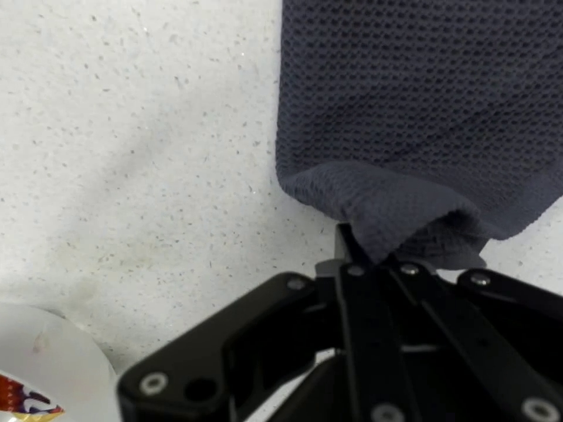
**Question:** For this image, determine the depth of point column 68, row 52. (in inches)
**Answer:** 9.4 in

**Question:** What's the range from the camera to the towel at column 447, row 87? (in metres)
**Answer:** 0.238 m

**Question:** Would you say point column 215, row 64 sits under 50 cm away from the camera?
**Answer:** Yes

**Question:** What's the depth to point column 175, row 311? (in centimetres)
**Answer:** 32.3 cm

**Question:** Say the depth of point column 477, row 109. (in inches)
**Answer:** 9.5 in

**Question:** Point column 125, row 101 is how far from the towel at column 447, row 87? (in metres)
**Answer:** 0.185 m

